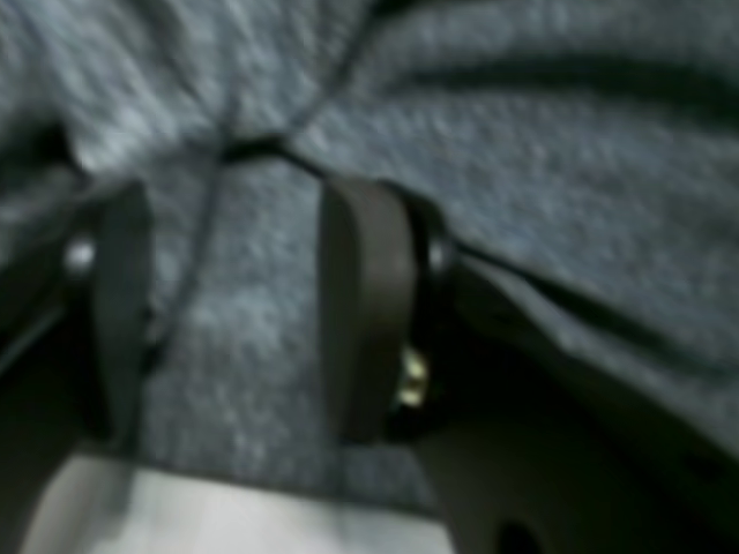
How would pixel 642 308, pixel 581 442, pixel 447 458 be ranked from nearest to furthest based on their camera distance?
pixel 581 442 < pixel 447 458 < pixel 642 308

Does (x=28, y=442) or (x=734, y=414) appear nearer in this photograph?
(x=28, y=442)

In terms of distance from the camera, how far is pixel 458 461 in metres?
0.092

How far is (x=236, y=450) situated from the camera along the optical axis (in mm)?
130

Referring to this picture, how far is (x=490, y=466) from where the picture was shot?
8.6 centimetres

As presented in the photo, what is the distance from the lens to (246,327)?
0.136 meters

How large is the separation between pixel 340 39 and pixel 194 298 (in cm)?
7.0

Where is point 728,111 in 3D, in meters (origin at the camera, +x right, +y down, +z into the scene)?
(0.105, -0.050, 0.212)

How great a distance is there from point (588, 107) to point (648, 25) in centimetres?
2.7

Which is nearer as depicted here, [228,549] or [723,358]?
[228,549]

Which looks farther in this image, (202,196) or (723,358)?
(723,358)

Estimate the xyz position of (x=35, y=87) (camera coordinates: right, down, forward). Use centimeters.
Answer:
(-6.8, -3.9, 11.6)

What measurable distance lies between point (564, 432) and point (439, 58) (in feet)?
0.380

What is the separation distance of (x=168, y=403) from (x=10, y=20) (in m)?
0.085

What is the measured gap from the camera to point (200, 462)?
127mm

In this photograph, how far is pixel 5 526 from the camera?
76 mm

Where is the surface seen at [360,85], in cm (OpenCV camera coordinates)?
(-0.3, -4.7, 15.6)

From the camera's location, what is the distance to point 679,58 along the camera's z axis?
19.5cm

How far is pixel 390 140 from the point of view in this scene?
159 millimetres

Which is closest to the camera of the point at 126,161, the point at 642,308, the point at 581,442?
the point at 581,442

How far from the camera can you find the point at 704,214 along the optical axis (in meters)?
0.207

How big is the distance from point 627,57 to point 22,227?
6.42 inches

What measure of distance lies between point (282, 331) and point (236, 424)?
0.023m
